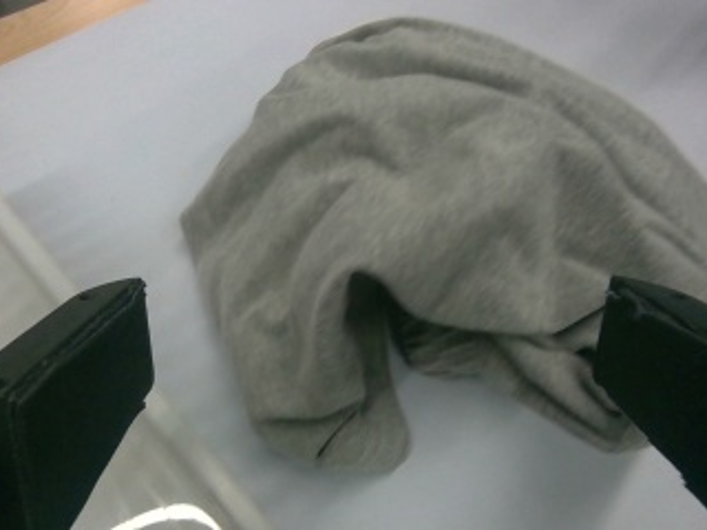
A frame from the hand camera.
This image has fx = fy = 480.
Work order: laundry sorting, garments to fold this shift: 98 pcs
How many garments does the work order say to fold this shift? 98 pcs
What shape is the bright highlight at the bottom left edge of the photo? It's a curved arc.
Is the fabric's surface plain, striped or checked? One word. Plain
Out of the cloth at x=460, y=188 and the spot at x=336, y=361, which one is the farther away? Return JSON. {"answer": "spot at x=336, y=361"}
what is distance of the spot at x=663, y=290 to the camera
I need it in mm. Return JSON. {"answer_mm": 85}
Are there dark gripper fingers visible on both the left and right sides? Yes, on both sides.
